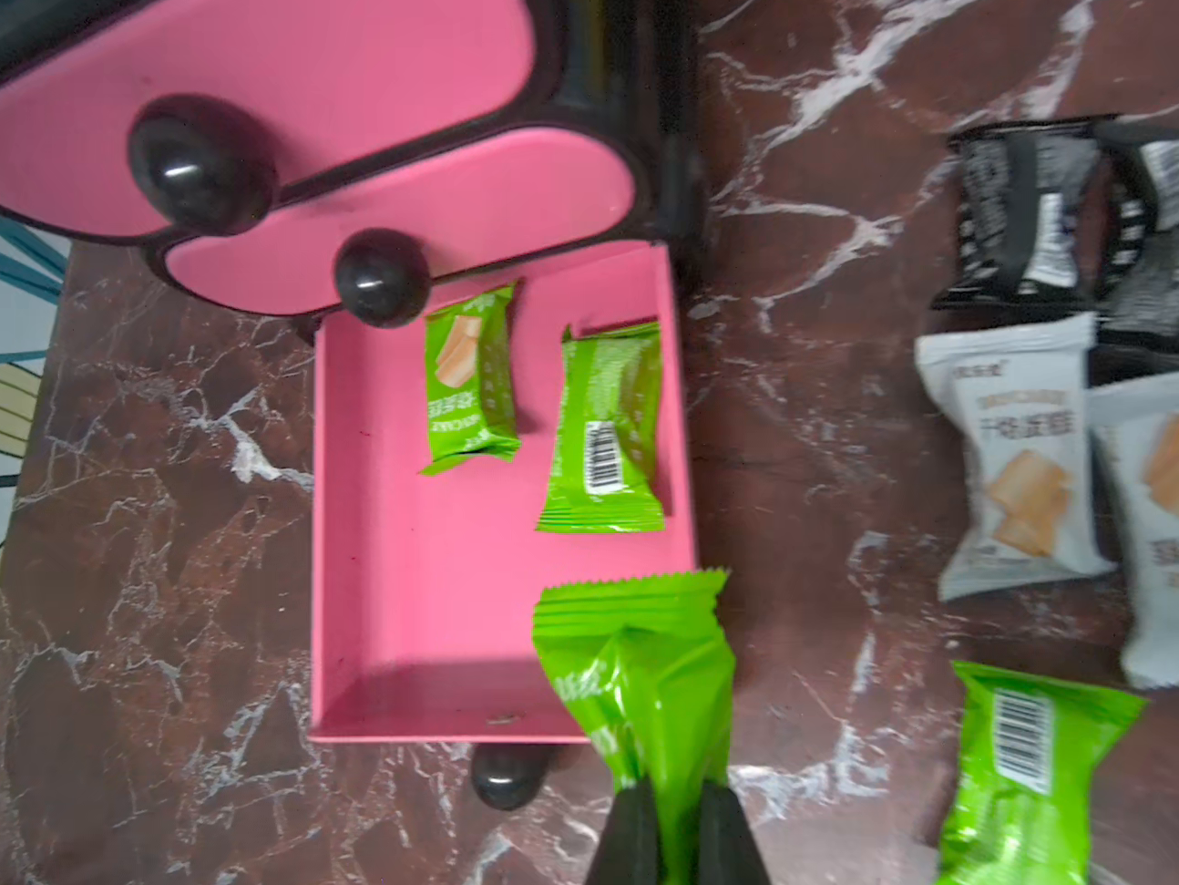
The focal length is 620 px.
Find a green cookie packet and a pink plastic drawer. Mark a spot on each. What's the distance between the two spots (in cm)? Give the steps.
Green cookie packet: at (470, 398), depth ≈ 26.4 cm
Pink plastic drawer: at (434, 558), depth ≈ 28.5 cm
Difference across the image ≈ 7.1 cm
Depth difference = 28.5 − 26.4 = 2.1 cm
Straight-line distance = √(difference across the image² + depth difference²) = √(7.1² + 2.1²) = 7.4 cm
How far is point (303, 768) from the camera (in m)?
0.303
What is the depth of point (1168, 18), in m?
0.227
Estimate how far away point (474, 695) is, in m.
0.266
